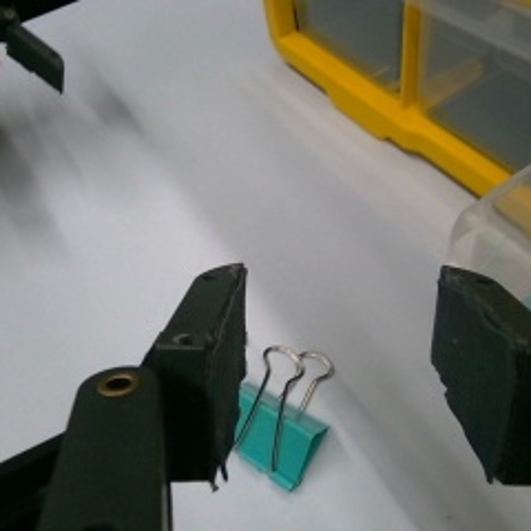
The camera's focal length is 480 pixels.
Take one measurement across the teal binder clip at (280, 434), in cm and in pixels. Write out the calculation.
True size ≈ 5.8 cm
Edge pixels: (275, 481), (290, 349)
Apparent size = √((290 - 275)² + (481 - 349)²) = 133 px
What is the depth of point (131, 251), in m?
0.277
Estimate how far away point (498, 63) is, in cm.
21.1
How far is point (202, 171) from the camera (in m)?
0.308
